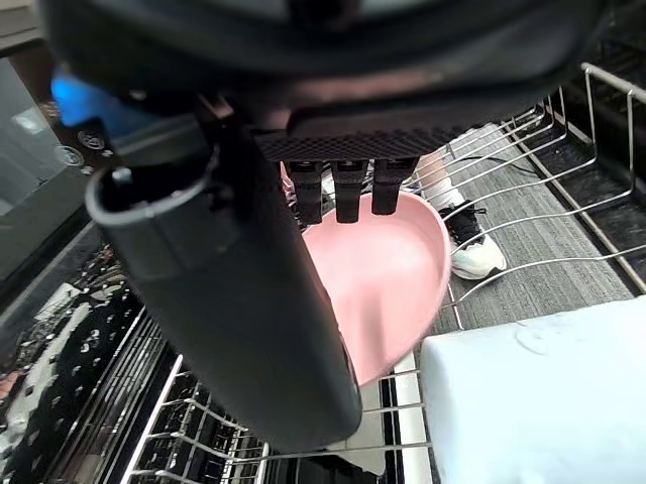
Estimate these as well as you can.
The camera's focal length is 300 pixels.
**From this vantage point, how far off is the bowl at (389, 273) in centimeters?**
approximately 25.2 cm

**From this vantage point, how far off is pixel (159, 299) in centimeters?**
approximately 5.6 cm

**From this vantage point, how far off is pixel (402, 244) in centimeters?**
approximately 26.0 cm

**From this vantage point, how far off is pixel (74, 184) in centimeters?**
approximately 21.5 cm

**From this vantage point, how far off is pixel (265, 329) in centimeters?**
approximately 6.5 cm

